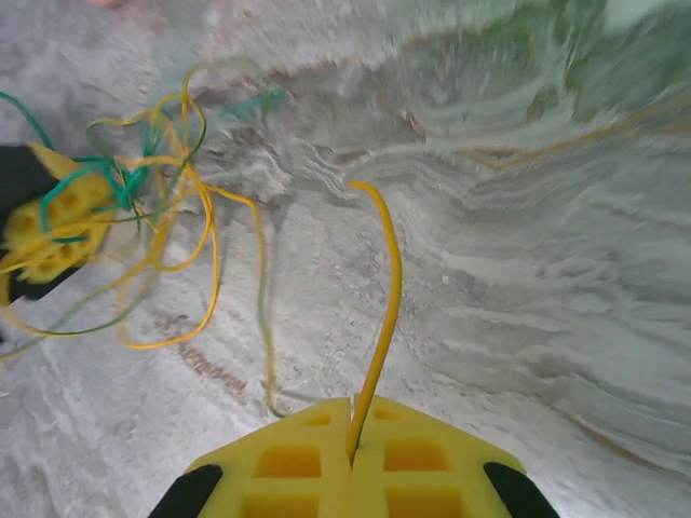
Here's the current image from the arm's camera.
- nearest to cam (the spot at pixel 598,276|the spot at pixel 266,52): the spot at pixel 598,276
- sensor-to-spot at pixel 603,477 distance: 10.4 centimetres
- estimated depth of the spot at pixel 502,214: 12.1 centimetres
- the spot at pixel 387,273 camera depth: 14.1 centimetres
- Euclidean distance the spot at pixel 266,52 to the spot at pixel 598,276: 15.4 centimetres
